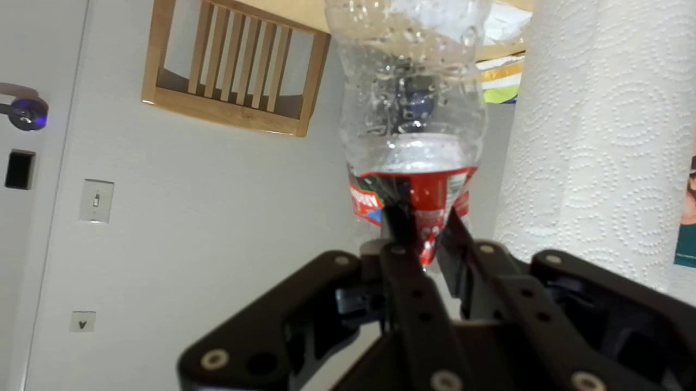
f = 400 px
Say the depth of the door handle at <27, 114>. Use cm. 108.3cm
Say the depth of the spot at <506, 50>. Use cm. 56.3cm
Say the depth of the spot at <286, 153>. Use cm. 127.2cm
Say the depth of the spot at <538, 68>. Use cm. 32.8cm
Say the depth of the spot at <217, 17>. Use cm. 112.5cm
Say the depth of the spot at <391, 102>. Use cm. 14.9cm
